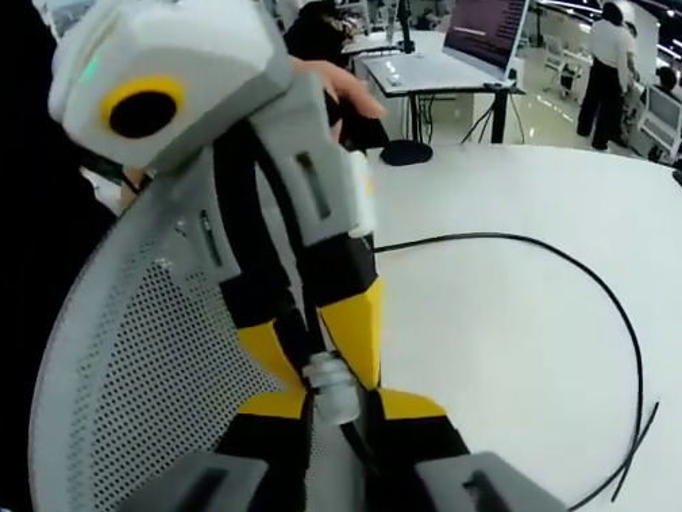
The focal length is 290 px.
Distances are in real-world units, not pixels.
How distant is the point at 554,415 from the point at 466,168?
1.415 ft

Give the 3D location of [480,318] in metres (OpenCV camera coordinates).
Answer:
(0.155, 0.069, 0.287)

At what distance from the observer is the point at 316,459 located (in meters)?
0.22

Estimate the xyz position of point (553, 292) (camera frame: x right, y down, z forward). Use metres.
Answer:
(0.266, 0.044, 0.285)

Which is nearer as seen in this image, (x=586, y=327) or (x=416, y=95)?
(x=586, y=327)

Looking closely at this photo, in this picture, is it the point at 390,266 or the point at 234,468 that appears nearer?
the point at 234,468

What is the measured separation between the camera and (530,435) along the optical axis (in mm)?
189

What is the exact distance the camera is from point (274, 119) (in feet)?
0.32

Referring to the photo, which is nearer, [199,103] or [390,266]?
[199,103]

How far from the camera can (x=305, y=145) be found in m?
0.10

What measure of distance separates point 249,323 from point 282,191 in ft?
0.19

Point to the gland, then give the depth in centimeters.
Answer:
(330, 391), 10.7 centimeters

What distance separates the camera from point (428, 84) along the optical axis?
42.9 cm

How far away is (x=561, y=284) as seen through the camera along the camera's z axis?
0.29m

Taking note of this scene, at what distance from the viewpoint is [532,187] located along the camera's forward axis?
419mm

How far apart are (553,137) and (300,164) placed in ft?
10.17

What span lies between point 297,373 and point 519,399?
0.787ft

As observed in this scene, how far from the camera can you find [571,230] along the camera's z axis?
342mm
